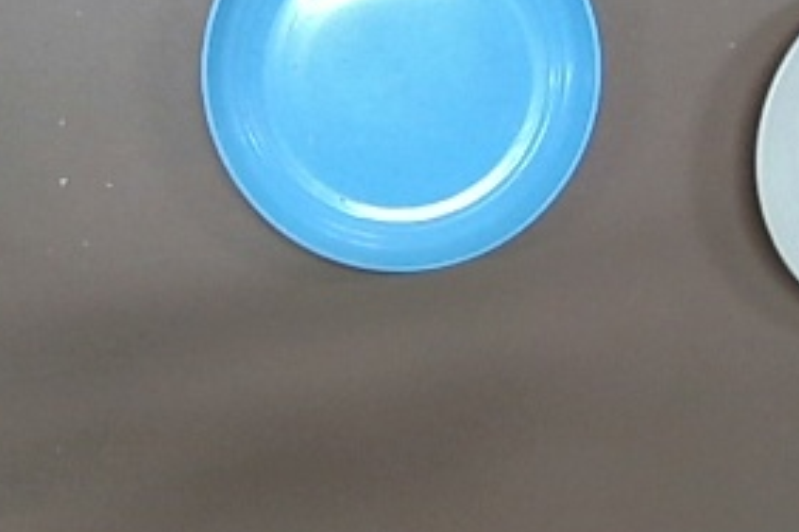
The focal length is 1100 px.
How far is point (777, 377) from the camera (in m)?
0.609
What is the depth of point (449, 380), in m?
0.594
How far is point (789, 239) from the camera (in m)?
0.581
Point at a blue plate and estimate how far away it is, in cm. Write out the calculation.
Pixel: (400, 49)
Endpoints: (202, 70), (599, 70)
Size in pixels = 599 - 202 = 397 px
Actual size ≈ 19.8 cm
Depth = focal length * actual size / size in pixels = 1100 * 19.8 / 397 = 54.9 cm
